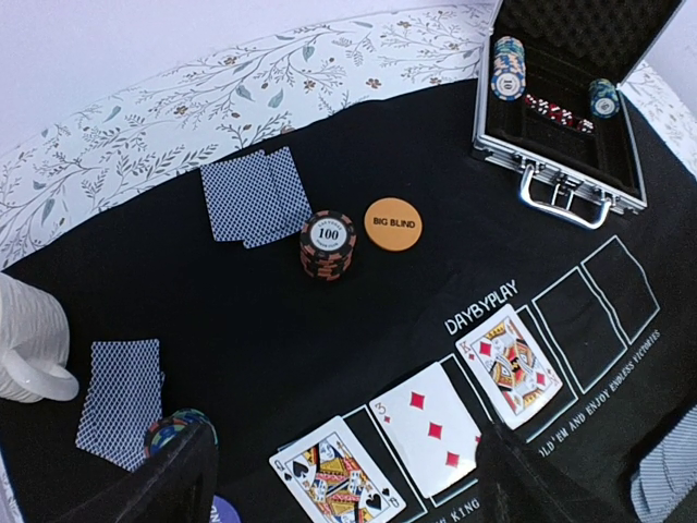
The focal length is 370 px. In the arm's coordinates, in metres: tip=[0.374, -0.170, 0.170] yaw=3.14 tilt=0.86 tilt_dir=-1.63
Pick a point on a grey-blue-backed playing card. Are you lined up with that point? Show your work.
Grey-blue-backed playing card: pixel (289, 187)
Spot straight below the gripper: (331, 425)
Gap right in the image ≈ -0.038 m
Gap up in the image ≈ 0.189 m
Image right, in the arm's axes = (cos(yaw), sin(yaw)) = (cos(3.14), sin(3.14)) = (-1.000, 0.002)
Image up, in the arm's axes = (-sin(yaw), cos(yaw)) = (-0.002, -1.000)
Move = gap right * image right + gap up * image up = -0.038 * (-1.000, 0.002) + 0.189 * (-0.002, -1.000) = (0.038, -0.189) m
New position = tip + move = (0.374, -0.170) + (0.038, -0.189) = (0.412, -0.359) m
Distance to move = sqrt(0.038^2 + (-0.189)^2) = 0.193 m
Lined up (within 0.02 m)? 0.193 >= 0.02, so no
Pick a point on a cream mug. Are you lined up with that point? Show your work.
Cream mug: pixel (35, 335)
Spot straight below the gripper: (331, 425)
Gap right in the image ≈ -0.222 m
Gap up in the image ≈ 0.040 m
Image right, in the arm's axes = (cos(yaw), sin(yaw)) = (cos(3.14), sin(3.14)) = (-1.000, 0.002)
Image up, in the arm's axes = (-sin(yaw), cos(yaw)) = (-0.002, -1.000)
Move = gap right * image right + gap up * image up = -0.222 * (-1.000, 0.002) + 0.040 * (-0.002, -1.000) = (0.222, -0.040) m
New position = tip + move = (0.374, -0.170) + (0.222, -0.040) = (0.596, -0.210) m
Distance to move = sqrt(0.222^2 + (-0.040)^2) = 0.226 m
Lined up (within 0.02 m)? 0.226 >= 0.02, so no
